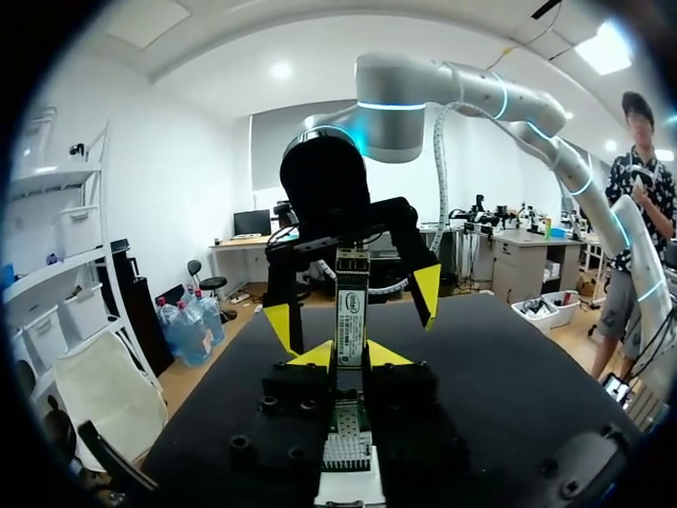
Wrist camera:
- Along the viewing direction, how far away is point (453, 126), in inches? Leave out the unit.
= 96.8
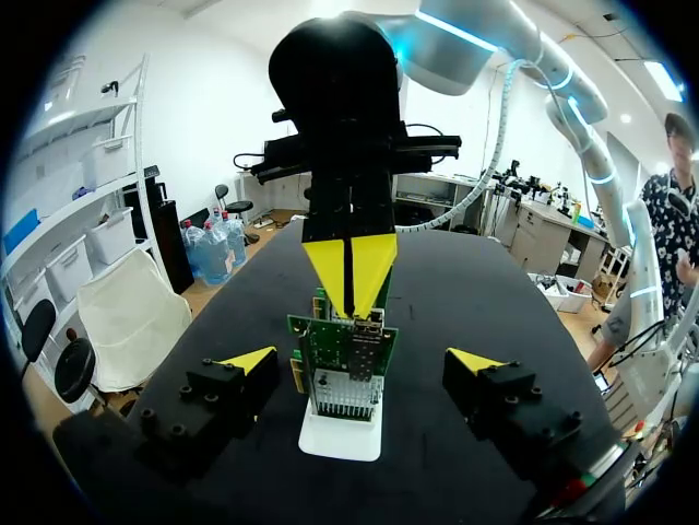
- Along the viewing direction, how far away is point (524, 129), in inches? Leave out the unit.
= 80.2
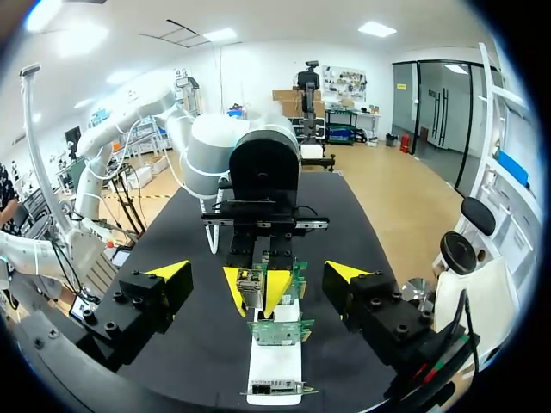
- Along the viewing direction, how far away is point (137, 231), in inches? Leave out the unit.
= 59.7
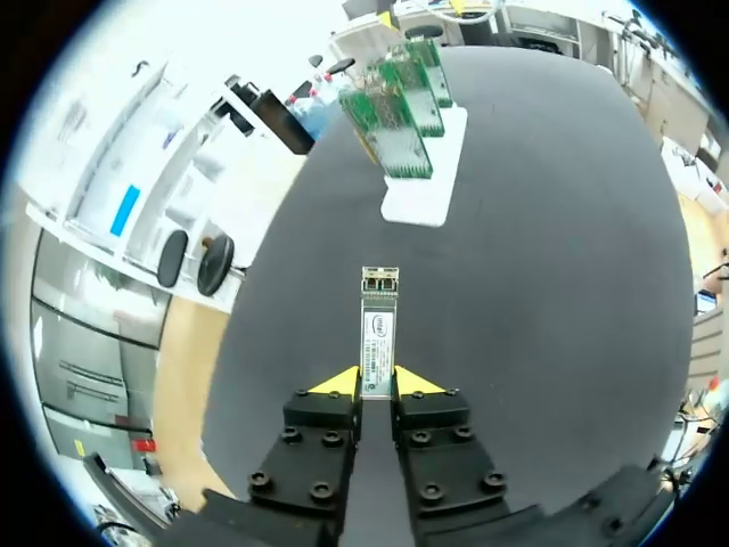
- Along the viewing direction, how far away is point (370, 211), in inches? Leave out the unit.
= 12.2
